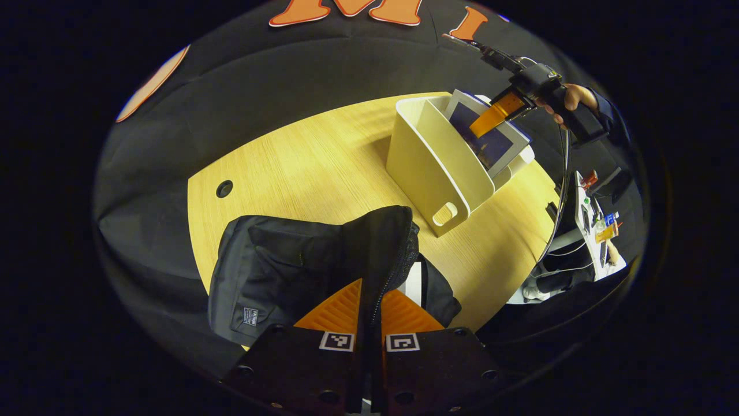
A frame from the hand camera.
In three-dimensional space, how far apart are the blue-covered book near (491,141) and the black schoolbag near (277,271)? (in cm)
45.2 cm
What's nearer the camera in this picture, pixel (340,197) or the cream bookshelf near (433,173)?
the cream bookshelf near (433,173)
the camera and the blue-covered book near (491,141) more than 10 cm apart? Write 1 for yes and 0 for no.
1
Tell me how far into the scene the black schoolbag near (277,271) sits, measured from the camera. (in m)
0.289 m
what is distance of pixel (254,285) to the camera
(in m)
0.266 m
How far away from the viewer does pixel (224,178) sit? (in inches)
15.3 in
